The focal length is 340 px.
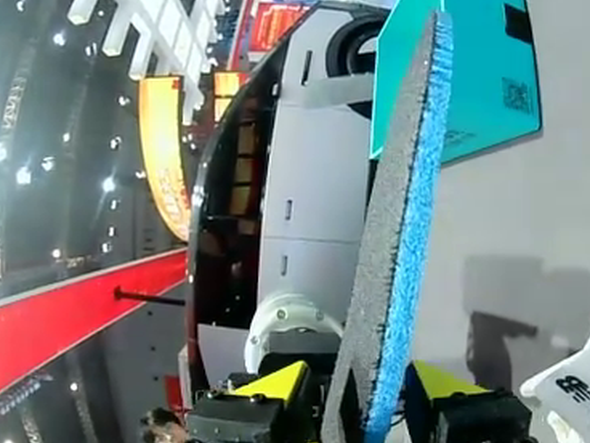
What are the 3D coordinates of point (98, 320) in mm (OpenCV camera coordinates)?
(-3776, 1734, 5444)

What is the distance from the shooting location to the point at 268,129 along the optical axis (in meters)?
2.640

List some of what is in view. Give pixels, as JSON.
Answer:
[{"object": "insole", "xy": [391, 241]}]

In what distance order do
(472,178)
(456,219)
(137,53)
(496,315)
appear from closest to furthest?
(496,315) < (472,178) < (456,219) < (137,53)

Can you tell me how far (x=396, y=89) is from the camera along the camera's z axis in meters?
0.682

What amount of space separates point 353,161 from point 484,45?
2.329 m

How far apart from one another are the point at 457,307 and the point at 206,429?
0.553 meters

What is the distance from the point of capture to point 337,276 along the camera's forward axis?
261.5 cm

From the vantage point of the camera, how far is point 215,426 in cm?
7.4

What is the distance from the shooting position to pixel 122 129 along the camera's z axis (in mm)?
5975

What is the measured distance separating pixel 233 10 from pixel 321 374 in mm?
7924

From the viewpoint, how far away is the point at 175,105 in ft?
20.573

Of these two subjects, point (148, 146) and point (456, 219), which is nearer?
point (456, 219)

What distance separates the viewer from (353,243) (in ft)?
8.600

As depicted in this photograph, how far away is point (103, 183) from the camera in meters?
5.725

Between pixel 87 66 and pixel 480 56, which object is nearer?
pixel 480 56

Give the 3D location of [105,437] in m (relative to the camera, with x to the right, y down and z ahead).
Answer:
(-4.093, 4.144, 5.064)

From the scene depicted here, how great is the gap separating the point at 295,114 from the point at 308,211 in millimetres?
770
